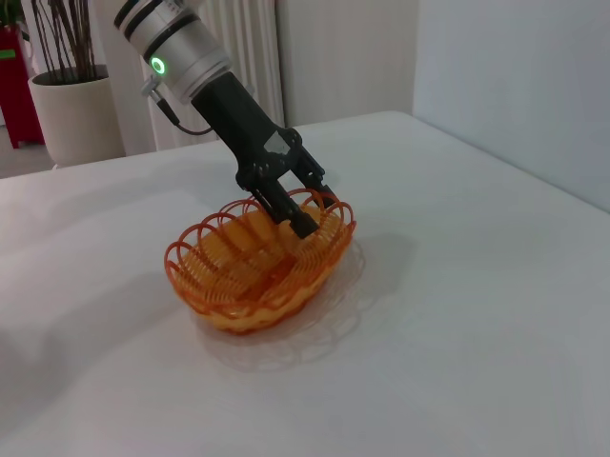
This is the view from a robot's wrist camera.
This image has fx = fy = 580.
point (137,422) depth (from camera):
0.35 meters
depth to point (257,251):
0.49 meters
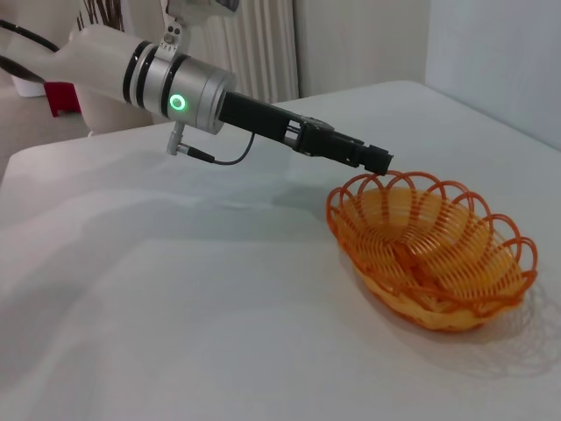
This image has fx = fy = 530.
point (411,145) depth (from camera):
0.62 meters
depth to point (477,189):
0.52 meters
